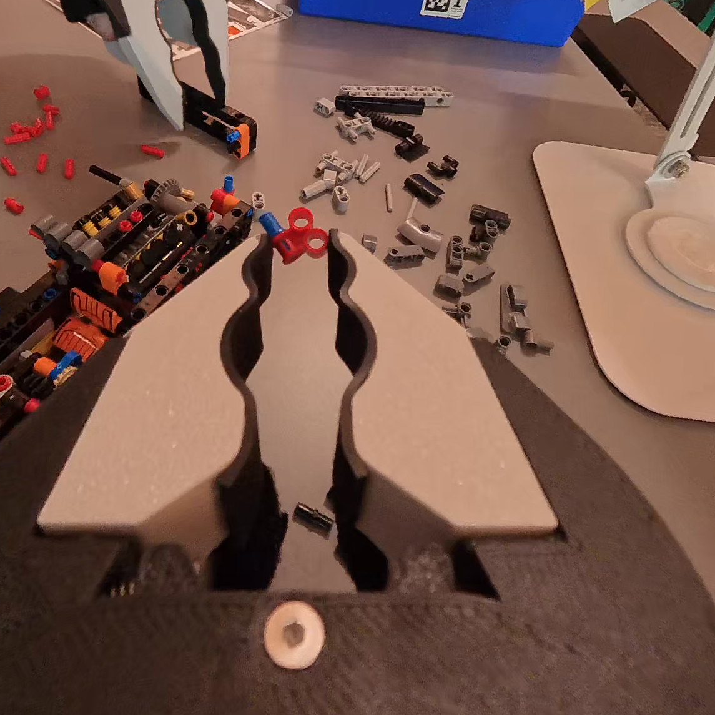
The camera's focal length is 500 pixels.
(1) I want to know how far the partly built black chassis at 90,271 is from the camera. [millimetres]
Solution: 204 millimeters or so.
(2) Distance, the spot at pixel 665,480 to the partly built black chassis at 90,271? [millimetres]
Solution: I'd say 276 millimeters.
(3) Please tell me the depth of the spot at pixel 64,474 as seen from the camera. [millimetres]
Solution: Its depth is about 67 millimeters.
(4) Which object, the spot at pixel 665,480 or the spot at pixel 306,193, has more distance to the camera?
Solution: the spot at pixel 306,193
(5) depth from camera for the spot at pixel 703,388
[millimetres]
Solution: About 288 millimeters.
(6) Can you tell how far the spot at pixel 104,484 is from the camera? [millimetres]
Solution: It's roughly 67 millimeters from the lens.
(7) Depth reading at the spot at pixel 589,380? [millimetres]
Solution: It's about 280 millimeters away.
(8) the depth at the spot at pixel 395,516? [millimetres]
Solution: Somewhere near 74 millimeters.
